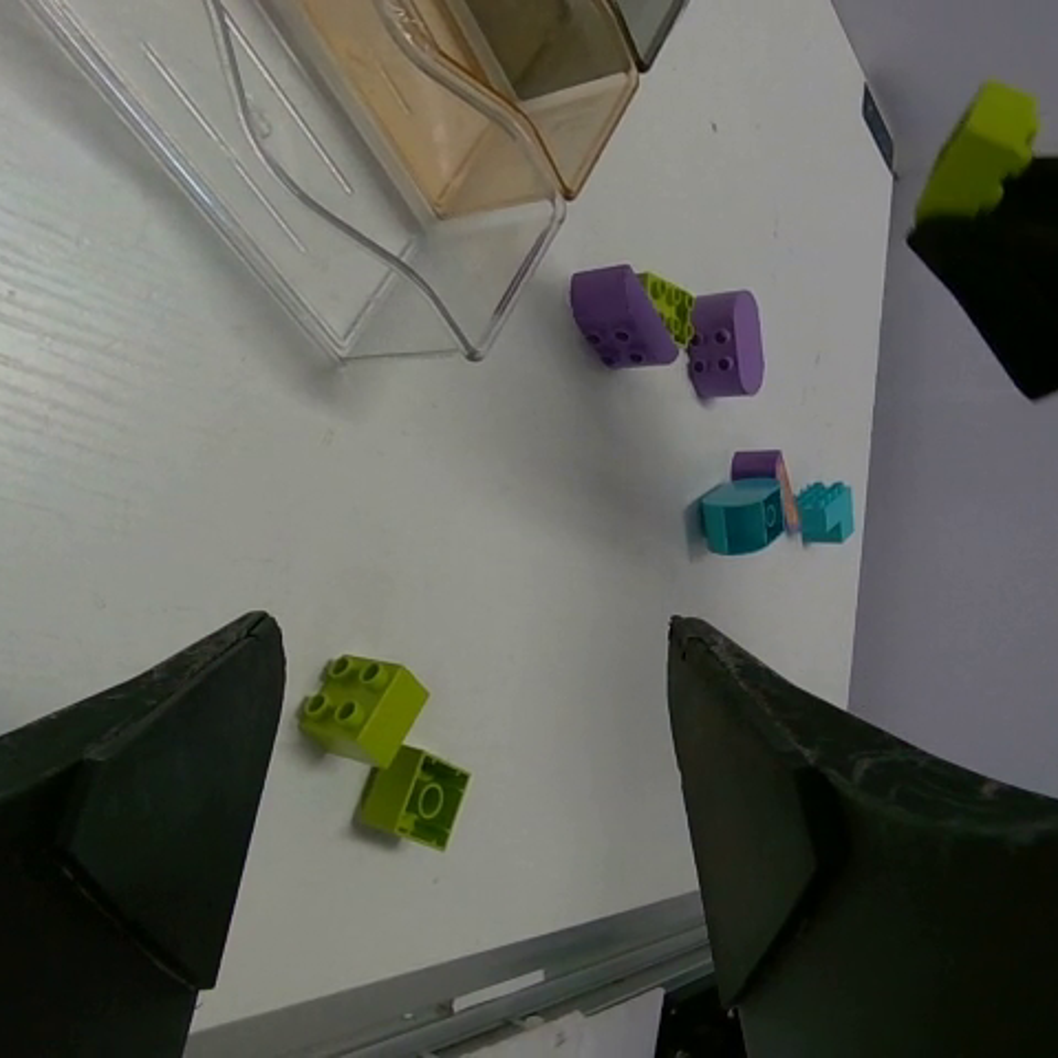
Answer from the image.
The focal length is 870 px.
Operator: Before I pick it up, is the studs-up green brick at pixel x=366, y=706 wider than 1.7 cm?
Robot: Yep
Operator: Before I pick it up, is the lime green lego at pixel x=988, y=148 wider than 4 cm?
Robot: Nope
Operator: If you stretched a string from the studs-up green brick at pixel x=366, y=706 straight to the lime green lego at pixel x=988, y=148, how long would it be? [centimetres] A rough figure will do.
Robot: Roughly 28 cm in a straight line.
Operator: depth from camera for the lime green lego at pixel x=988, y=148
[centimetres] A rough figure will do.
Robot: Its depth is about 28 cm.
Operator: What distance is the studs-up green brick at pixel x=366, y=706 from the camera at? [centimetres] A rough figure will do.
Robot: It's roughly 30 cm from the lens.
